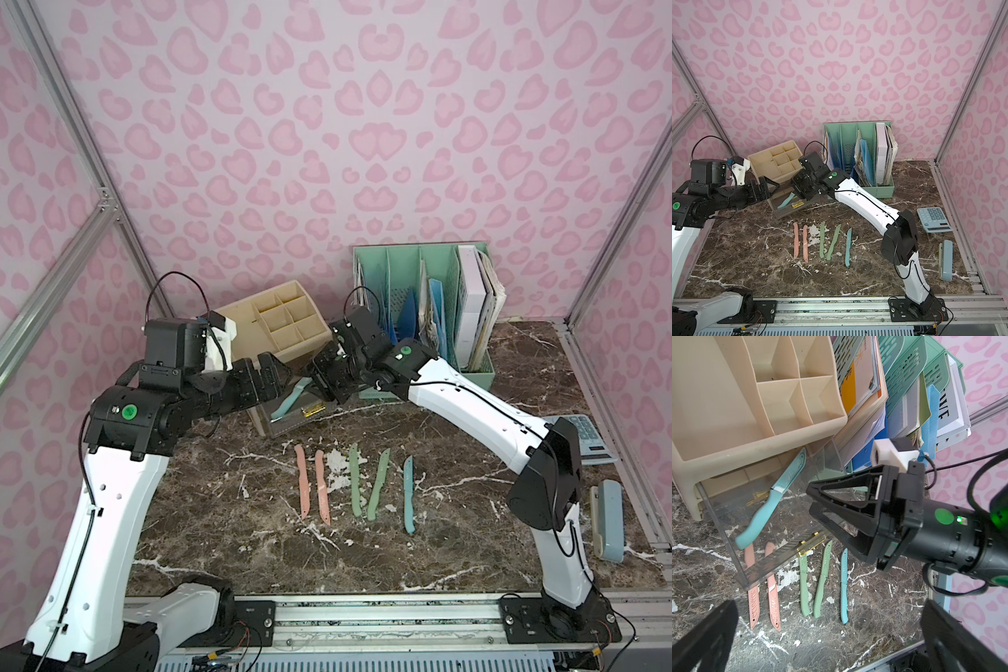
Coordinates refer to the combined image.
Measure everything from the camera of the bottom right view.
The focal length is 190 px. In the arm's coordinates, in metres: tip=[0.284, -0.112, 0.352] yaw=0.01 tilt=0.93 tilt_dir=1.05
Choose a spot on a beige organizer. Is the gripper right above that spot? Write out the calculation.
Beige organizer: at (696, 408)
Spot straight below the gripper: (730, 576)
Offset right in the image ≈ -0.080 m
Offset up in the image ≈ 0.157 m
Image right, in the arm's axes = (cos(yaw), sin(yaw)) = (cos(0.01), sin(0.01)) = (1.000, 0.010)
Image up, in the arm's axes = (-sin(yaw), cos(yaw)) = (-0.010, 1.000)
Move = offset right × image right + offset up × image up = -0.080 × (1.000, 0.010) + 0.157 × (-0.010, 1.000) = (-0.082, 0.156) m
New position = tip + move = (0.284, -0.112) + (-0.082, 0.156) = (0.202, 0.044) m
Length of the move = √((-0.082)² + 0.156²) = 0.176 m
Lined up (within 0.02 m)? 0.176 ≥ 0.02, so no
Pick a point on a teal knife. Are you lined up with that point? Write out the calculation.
Teal knife: at (770, 507)
Spot straight below the gripper: (730, 576)
Offset right in the image ≈ 0.013 m
Offset up in the image ≈ 0.090 m
Image right, in the arm's axes = (cos(yaw), sin(yaw)) = (cos(0.01), sin(0.01)) = (1.000, 0.010)
Image up, in the arm's axes = (-sin(yaw), cos(yaw)) = (-0.010, 1.000)
Move = offset right × image right + offset up × image up = 0.013 × (1.000, 0.010) + 0.090 × (-0.010, 1.000) = (0.012, 0.090) m
New position = tip + move = (0.284, -0.112) + (0.012, 0.090) = (0.296, -0.022) m
Length of the move = √(0.012² + 0.090²) = 0.091 m
Lined up (within 0.02 m)? 0.091 ≥ 0.02, so no
